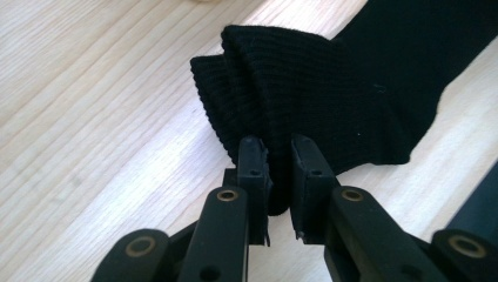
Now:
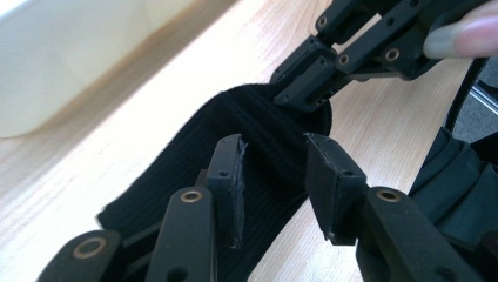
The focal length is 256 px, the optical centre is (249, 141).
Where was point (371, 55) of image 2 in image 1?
moved
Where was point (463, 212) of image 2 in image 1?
out of view
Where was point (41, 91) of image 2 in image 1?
out of view
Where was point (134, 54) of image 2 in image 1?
out of view
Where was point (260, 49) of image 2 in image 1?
out of view
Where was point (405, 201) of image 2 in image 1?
on the gripper
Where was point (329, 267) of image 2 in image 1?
[462, 142]
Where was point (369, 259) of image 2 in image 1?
on the gripper
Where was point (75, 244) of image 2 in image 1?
on the gripper
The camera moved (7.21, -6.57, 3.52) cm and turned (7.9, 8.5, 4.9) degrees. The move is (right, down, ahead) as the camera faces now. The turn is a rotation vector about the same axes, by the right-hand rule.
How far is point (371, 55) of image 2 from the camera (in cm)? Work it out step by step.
Match in image 1: it moved, so can't triangulate
Estimated depth ≈ 11.4 cm
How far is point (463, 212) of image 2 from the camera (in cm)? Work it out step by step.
Match in image 1: out of view, so can't triangulate
Estimated depth ≈ 24.9 cm
